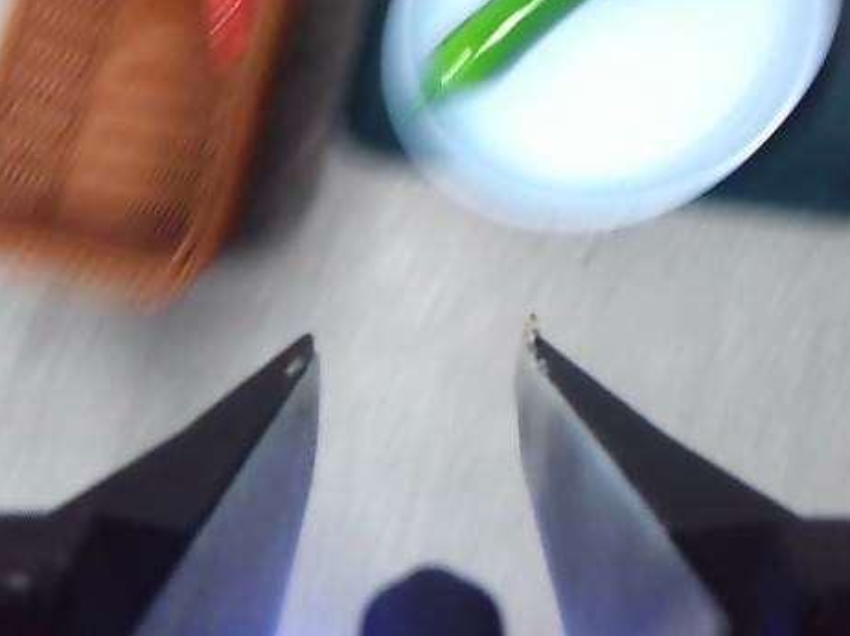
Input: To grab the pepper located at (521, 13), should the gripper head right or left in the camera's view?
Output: right
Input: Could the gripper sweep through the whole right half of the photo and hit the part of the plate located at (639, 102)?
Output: yes
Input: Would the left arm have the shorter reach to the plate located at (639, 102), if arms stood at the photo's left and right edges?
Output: no
